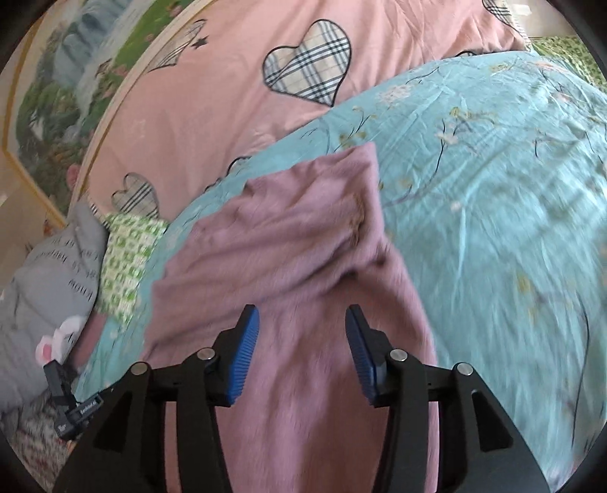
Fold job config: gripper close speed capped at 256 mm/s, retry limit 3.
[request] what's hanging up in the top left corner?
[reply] It's a framed picture of a landscape with a waterfall and greenery.
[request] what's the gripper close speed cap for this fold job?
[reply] 256 mm/s
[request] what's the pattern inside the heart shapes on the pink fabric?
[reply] The hearts have a plaid check pattern.
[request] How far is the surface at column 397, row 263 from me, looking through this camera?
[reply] 16.8 cm.
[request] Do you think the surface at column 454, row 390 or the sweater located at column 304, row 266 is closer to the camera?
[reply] The surface at column 454, row 390.
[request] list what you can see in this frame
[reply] A mauve garment or cloth, a blue floral sheet, pink fabric with hearts, a green and white patterned pillow, a grey pillow, a framed landscape picture and the black gripper fingers.
